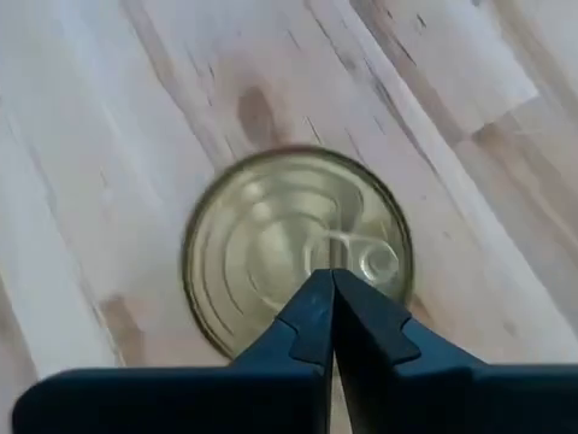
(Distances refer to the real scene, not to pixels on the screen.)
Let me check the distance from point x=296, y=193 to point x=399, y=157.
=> About 47 mm.
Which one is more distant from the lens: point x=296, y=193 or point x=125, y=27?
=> Point x=125, y=27.
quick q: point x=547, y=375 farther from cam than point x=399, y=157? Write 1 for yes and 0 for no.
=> 0
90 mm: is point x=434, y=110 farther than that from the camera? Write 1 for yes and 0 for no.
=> 1
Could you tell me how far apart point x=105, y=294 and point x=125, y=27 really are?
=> About 139 mm.
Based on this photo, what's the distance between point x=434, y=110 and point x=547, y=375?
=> About 153 mm.
